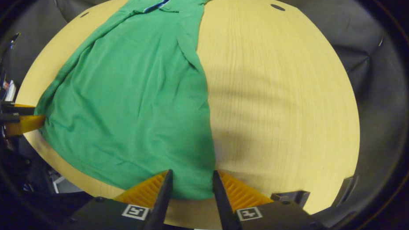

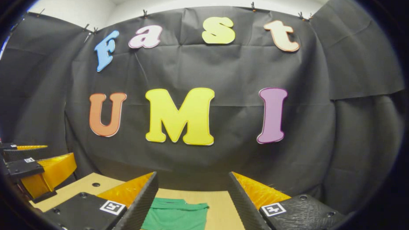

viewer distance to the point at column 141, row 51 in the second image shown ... 29.0 in
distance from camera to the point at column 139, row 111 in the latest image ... 27.7 in
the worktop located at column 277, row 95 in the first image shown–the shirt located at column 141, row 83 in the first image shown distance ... 7.0 in
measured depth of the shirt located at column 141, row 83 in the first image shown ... 6.3 in
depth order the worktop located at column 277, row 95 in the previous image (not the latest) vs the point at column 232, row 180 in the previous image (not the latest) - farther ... the worktop located at column 277, row 95 in the previous image (not the latest)
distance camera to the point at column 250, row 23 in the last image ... 28.7 in
